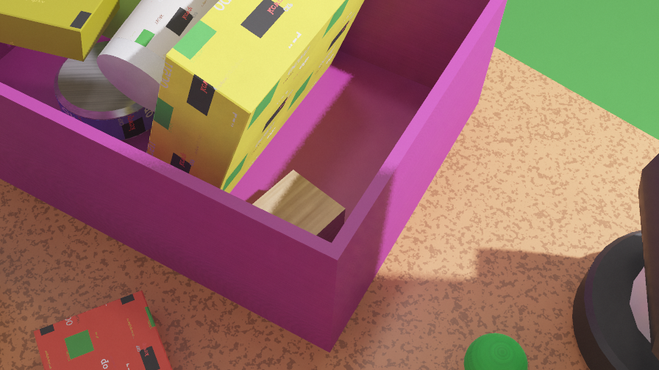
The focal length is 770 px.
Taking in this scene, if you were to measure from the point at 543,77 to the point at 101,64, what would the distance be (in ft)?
1.214

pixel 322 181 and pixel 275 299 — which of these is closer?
pixel 275 299

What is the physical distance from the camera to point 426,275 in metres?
0.549

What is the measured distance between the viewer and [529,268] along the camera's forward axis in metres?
0.555

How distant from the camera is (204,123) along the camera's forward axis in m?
0.466

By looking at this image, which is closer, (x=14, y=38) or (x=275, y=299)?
(x=275, y=299)

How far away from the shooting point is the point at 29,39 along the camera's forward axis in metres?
0.534

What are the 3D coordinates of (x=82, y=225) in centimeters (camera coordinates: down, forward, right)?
(3.0, 56.4, -18.0)

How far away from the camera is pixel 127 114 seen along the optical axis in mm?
584

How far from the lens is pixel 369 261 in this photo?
50.3cm

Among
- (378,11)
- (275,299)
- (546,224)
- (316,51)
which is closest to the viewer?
(275,299)

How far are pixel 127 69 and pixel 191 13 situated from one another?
0.189 feet

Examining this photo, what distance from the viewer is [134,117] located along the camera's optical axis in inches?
23.22

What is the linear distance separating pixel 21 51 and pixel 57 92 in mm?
100

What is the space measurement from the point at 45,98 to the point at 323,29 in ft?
0.889

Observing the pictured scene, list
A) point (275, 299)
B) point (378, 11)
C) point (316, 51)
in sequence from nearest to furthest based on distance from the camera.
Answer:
point (275, 299) → point (316, 51) → point (378, 11)

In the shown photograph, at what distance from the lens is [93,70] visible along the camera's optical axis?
0.604 meters

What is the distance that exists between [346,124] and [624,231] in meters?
0.229

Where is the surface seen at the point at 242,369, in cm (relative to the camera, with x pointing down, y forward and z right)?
(12.1, 50.2, -5.7)

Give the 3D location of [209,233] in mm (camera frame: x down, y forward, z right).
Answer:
(30, 471, -74)

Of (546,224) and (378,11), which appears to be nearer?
(546,224)

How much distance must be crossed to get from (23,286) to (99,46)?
204mm

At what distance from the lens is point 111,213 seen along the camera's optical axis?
52.6 centimetres
